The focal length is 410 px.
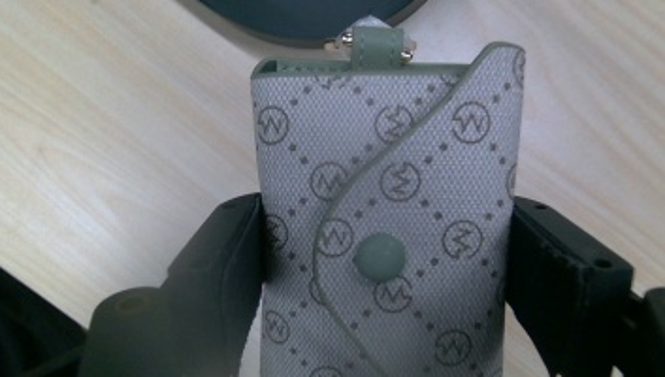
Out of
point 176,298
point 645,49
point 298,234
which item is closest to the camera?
point 176,298

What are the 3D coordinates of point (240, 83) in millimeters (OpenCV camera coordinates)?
(-45, -51, 203)

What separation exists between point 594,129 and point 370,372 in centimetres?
17.5

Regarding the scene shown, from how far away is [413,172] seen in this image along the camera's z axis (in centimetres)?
8.0

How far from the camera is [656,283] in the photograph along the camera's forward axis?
20.6 cm

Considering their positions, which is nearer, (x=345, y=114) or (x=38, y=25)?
(x=345, y=114)

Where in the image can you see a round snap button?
(379, 257)

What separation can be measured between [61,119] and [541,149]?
24.3 centimetres

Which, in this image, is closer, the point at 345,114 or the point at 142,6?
the point at 345,114

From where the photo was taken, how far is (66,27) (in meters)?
0.20

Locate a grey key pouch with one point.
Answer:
(387, 189)

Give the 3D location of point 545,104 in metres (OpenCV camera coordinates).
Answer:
(0.103, -0.040, 0.195)

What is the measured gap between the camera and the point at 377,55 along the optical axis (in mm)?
88

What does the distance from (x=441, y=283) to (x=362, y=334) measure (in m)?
0.02

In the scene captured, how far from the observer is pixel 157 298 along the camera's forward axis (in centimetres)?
6.7

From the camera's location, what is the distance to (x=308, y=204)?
0.09m

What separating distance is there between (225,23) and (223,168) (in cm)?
7.0

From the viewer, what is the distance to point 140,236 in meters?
0.22

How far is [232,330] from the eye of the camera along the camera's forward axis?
0.07 meters
